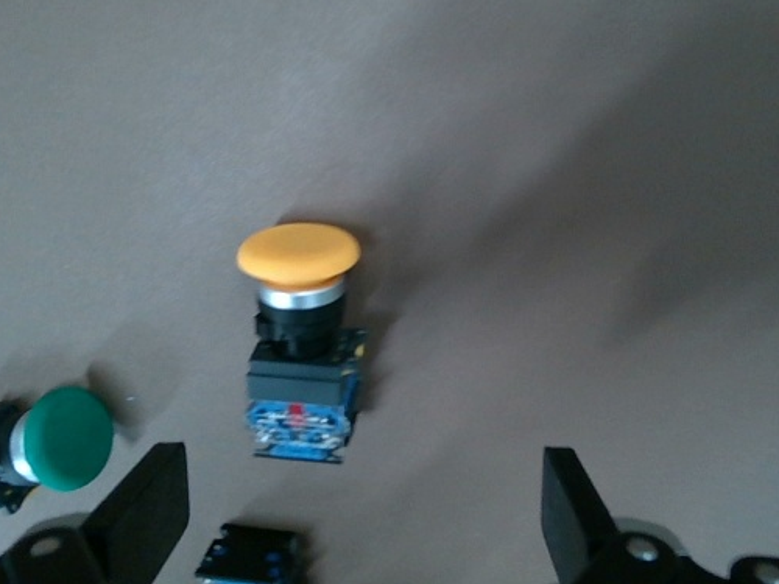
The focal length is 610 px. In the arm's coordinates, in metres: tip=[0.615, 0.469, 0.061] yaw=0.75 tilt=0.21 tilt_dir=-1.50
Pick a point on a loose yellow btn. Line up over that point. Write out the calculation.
Loose yellow btn: pixel (301, 330)
Going straight down, the gripper lands at: (402, 351)
Offset right in the image ≈ -0.028 m
Offset up in the image ≈ 0.021 m
Image right, in the arm's axes = (cos(yaw), sin(yaw)) = (cos(0.75), sin(0.75)) = (0.732, 0.682)
Image up, in the arm's axes = (-sin(yaw), cos(yaw)) = (-0.682, 0.732)
Move = offset right × image right + offset up × image up = -0.028 × (0.732, 0.682) + 0.021 × (-0.682, 0.732) = (-0.035, -0.004) m
Goal = tip + move = (0.615, 0.469) + (-0.035, -0.004) = (0.580, 0.465) m
Length of the move = √((-0.035)² + (-0.004)²) = 0.035 m
Lined up already (within 0.02 m)? 0.035 ≥ 0.02, so no
